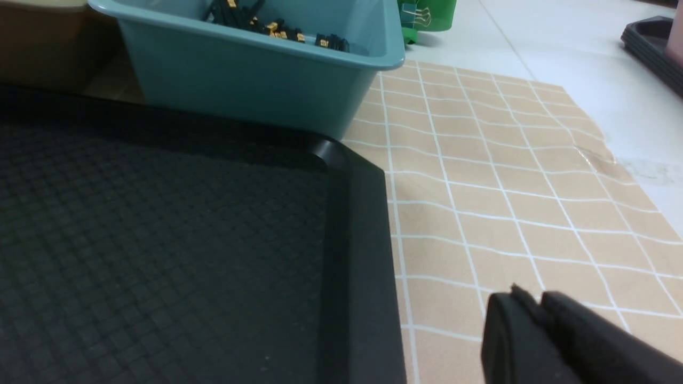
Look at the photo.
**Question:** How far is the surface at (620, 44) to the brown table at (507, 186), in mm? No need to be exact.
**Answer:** Approximately 547 millimetres.

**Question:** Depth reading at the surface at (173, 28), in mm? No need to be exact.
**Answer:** It's about 313 millimetres away.

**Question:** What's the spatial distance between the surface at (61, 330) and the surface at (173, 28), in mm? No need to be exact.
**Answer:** Looks like 193 millimetres.

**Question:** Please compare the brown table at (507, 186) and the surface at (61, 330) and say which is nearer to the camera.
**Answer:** The surface at (61, 330) is the nearer one.

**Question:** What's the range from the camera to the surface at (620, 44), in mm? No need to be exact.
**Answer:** Depth: 794 millimetres.

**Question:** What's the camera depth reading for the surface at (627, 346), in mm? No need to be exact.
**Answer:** It's roughly 89 millimetres from the lens.

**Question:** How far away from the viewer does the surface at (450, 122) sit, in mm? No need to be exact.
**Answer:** The depth is 489 millimetres.

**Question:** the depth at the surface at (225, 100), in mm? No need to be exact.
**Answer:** 379 millimetres, roughly.

